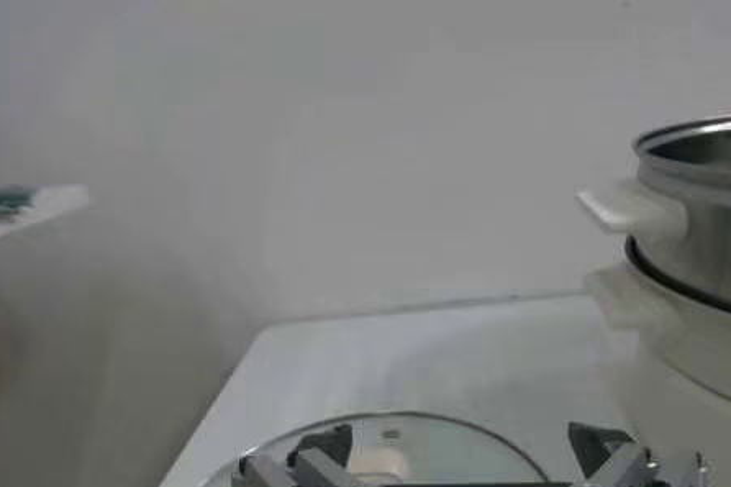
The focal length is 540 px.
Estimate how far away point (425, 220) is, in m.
0.642
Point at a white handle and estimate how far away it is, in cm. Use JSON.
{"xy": [635, 210], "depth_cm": 30.3}
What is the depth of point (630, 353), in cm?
53.7
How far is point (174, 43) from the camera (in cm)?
55.8
